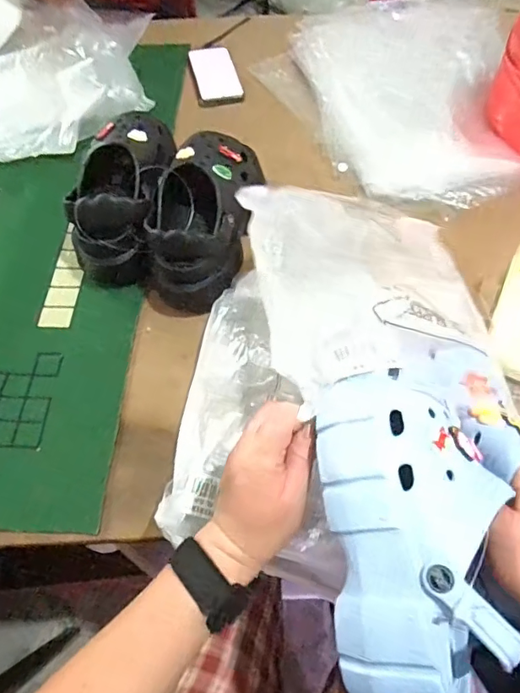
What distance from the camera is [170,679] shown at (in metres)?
0.362

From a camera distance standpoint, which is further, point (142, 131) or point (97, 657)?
point (142, 131)

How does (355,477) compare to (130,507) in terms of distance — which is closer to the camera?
(355,477)

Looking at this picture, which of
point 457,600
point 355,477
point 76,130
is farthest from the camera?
point 76,130

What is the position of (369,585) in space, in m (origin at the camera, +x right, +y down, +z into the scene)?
(0.072, 0.156, 0.335)

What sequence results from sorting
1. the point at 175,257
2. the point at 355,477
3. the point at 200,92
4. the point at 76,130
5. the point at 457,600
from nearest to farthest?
the point at 457,600, the point at 355,477, the point at 175,257, the point at 76,130, the point at 200,92

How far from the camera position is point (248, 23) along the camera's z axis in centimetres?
94.6

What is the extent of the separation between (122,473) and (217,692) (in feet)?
0.787

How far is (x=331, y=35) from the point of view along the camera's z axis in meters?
0.792

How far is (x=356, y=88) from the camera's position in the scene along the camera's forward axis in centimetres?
73.2

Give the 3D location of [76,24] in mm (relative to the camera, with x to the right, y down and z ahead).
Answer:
(-295, -517, 828)

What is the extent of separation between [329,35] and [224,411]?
627 millimetres

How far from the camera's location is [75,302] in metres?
0.633

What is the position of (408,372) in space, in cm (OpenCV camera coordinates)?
(11.1, 2.0, 38.5)

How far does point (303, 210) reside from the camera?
21.54 inches

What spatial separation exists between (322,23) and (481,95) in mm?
277

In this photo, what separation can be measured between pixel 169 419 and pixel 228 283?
17.4cm

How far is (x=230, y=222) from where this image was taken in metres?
0.592

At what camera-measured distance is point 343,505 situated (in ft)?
1.144

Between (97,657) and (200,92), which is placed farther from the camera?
(200,92)

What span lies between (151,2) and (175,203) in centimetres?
67.4

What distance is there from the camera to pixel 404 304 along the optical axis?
1.452ft

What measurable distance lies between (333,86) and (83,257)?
0.454 meters
